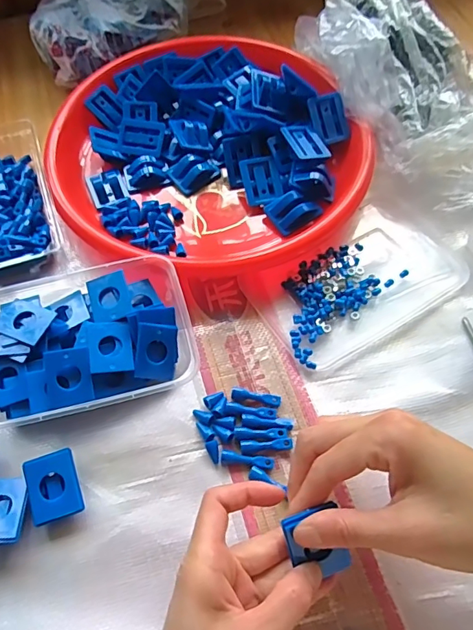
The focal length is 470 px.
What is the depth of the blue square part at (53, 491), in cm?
32.8
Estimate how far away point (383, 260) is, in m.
0.384
